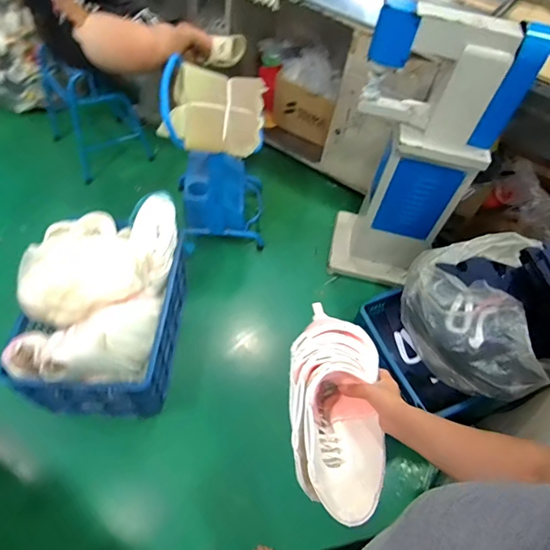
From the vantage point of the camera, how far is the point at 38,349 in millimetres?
1067

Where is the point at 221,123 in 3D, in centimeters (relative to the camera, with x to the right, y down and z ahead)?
(-17.5, -50.0, 132.4)

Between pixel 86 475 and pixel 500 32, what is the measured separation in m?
1.678

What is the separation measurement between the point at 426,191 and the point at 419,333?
517 millimetres

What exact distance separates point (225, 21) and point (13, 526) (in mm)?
1944

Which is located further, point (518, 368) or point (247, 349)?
point (247, 349)

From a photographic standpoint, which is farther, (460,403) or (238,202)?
(238,202)

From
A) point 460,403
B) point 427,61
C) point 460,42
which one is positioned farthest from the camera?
point 427,61

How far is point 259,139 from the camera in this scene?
52.90 inches

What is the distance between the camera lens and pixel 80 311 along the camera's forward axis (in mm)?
1147

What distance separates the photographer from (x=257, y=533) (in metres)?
1.174

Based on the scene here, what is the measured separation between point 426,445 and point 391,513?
887mm

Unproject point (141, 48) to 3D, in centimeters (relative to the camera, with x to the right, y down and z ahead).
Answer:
(-47.6, -80.4, 142.8)

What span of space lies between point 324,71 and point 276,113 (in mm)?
318

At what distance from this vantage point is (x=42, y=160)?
2.079 meters

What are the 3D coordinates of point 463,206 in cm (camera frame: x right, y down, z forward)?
(82.5, -30.0, 176.3)

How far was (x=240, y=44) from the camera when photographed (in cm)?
170.2

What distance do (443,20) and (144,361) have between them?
47.19 inches

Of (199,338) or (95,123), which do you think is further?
(95,123)

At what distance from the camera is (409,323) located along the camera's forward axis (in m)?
1.236

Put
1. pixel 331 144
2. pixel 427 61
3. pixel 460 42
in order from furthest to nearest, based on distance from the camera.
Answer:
pixel 331 144 → pixel 427 61 → pixel 460 42

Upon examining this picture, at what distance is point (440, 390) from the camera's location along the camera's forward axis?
1.202m

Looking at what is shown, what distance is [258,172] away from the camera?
2.075 metres
